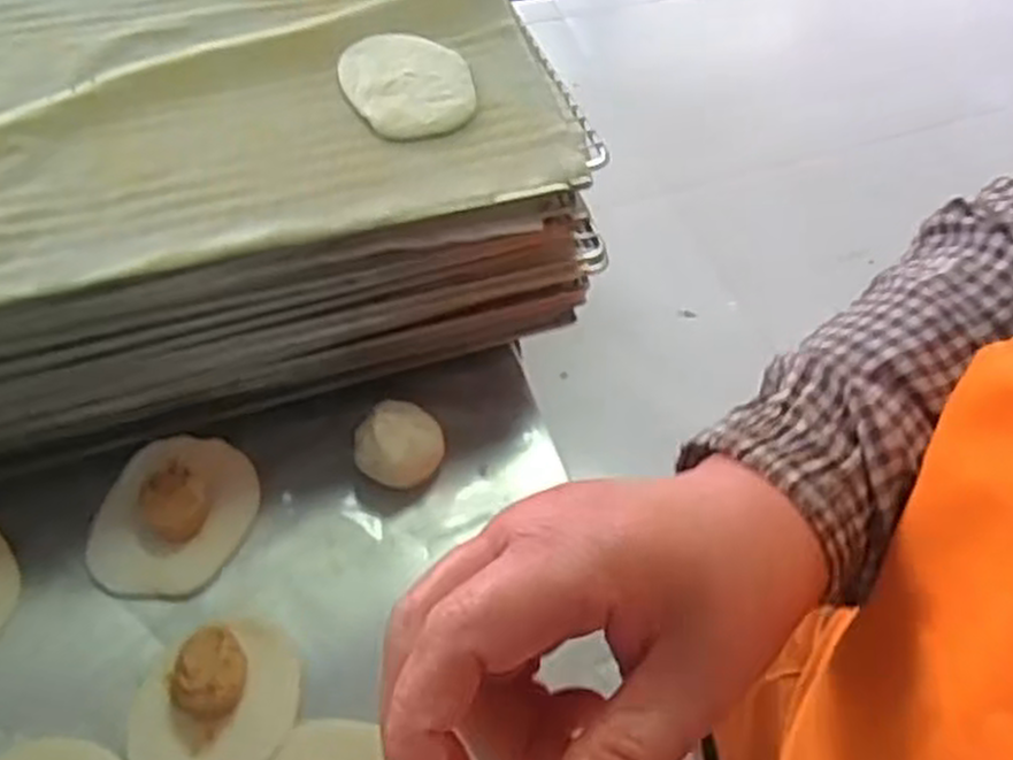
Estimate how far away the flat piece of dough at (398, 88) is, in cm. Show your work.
Edge pixels: (338, 85), (475, 85)
True size ≈ 8.8 cm
Size in the image = 475 - 338 = 137 px
Focal length ≈ 920 px
Distance = focal length · true size / size in the image = 920 · 8.8 / 137 = 59.1 cm
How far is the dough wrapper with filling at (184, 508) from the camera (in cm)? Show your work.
Edge pixels: (92, 520), (256, 520)
True size ≈ 9.9 cm
Size in the image = 256 - 92 = 164 px
Distance = focal length · true size / size in the image = 920 · 9.9 / 164 = 55.5 cm
